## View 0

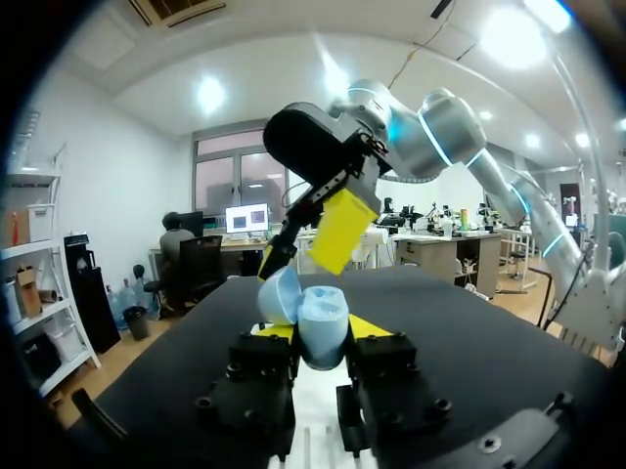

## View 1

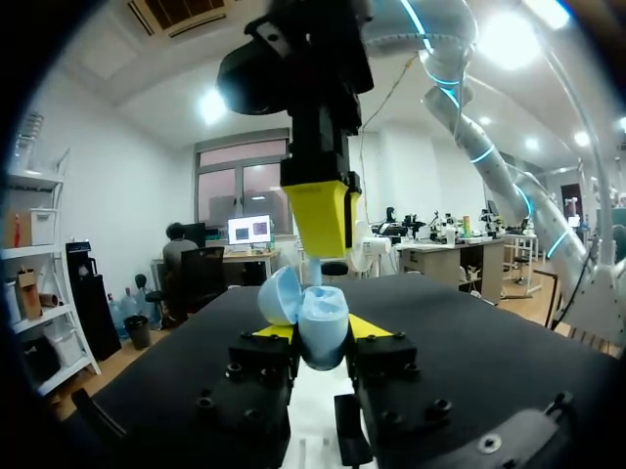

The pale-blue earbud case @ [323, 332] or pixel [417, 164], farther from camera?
Pixel [417, 164]
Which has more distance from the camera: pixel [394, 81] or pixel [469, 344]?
Pixel [394, 81]
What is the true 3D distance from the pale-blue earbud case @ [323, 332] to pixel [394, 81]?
Approximately 242.1 centimeters
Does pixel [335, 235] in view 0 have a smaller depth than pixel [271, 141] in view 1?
Yep
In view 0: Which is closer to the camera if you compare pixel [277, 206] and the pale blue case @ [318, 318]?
The pale blue case @ [318, 318]
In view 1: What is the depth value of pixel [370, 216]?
Approximately 276.8 centimeters
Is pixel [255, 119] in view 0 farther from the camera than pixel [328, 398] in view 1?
Yep
